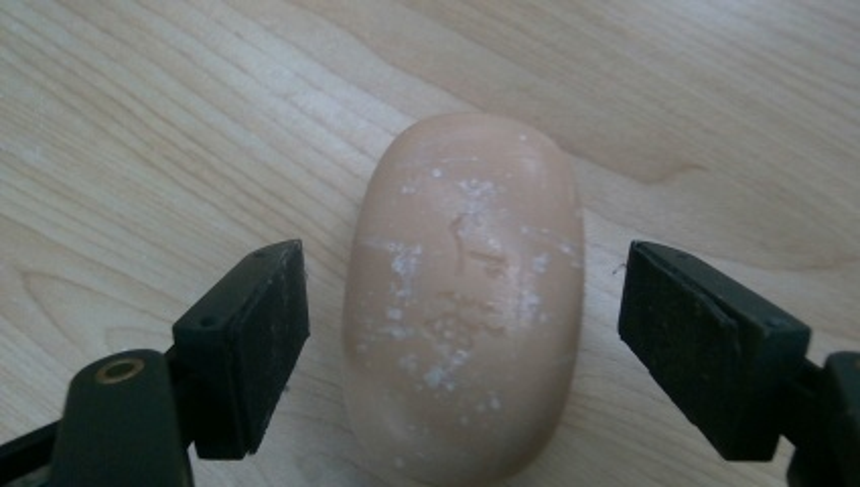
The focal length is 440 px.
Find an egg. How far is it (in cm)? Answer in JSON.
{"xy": [463, 279], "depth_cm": 9.8}
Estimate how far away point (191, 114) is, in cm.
13.5
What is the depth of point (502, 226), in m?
0.100
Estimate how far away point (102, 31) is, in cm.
14.0
